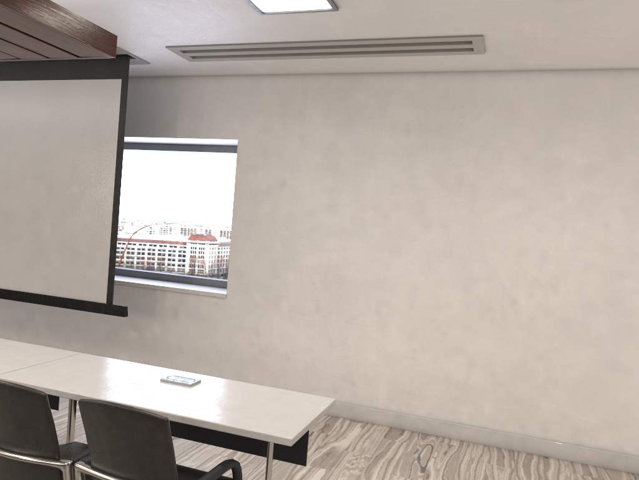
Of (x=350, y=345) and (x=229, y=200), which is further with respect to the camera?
(x=229, y=200)

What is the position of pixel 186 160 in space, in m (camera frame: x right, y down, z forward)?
(-1.38, -0.83, 5.73)

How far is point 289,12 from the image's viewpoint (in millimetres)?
3448

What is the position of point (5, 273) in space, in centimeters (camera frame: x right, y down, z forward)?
(-290, 31, 512)

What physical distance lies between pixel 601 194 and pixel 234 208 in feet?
9.95

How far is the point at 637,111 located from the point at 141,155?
182 inches

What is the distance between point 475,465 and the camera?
12.9 feet

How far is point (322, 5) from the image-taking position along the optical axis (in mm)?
3316

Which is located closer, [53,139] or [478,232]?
[478,232]

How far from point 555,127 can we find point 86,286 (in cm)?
408

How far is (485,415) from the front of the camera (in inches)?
172

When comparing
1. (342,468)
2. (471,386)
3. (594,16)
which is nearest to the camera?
(594,16)

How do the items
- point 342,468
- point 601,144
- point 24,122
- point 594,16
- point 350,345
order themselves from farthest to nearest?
point 24,122, point 350,345, point 601,144, point 342,468, point 594,16

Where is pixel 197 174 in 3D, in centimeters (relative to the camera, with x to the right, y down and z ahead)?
(-125, -68, 569)

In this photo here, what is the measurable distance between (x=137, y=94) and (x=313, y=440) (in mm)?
3634

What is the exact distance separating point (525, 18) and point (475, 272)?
1920mm

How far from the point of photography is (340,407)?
186 inches

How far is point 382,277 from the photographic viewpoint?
4.64 m

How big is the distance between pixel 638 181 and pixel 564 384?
62.8 inches

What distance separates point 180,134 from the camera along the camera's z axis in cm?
527

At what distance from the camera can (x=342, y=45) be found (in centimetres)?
406

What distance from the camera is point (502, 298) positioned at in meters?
4.33

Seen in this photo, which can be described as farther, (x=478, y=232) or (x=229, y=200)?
(x=229, y=200)
